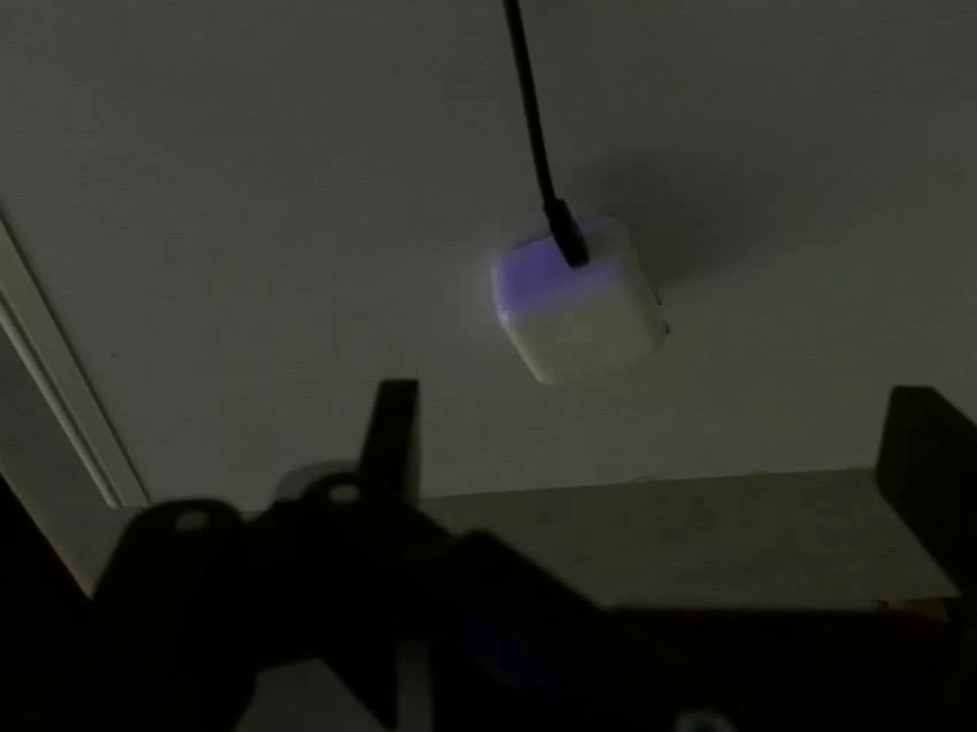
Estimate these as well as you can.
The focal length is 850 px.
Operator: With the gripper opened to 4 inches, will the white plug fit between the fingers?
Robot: Yep
